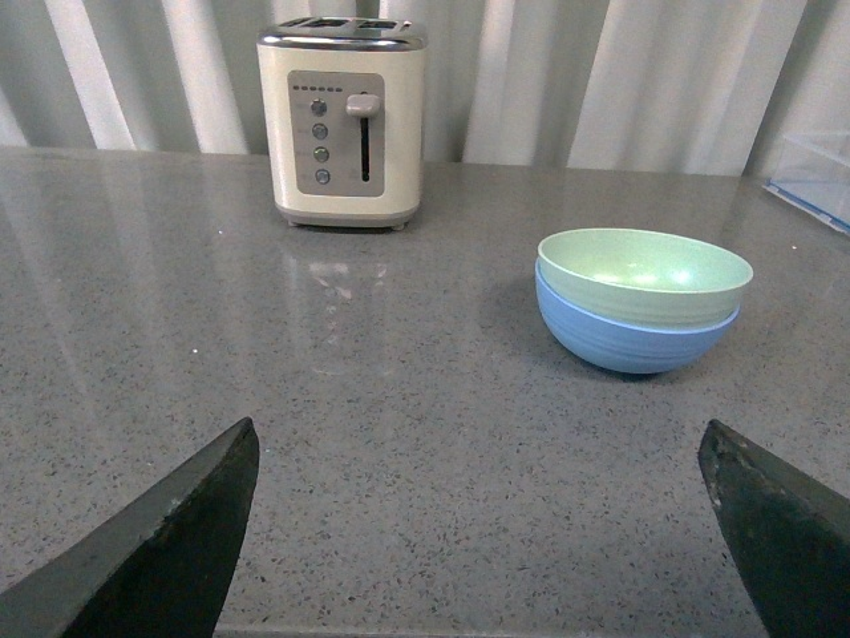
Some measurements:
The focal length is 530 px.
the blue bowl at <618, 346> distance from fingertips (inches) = 9.6
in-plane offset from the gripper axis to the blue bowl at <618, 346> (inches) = right: 4.3, down: 4.0
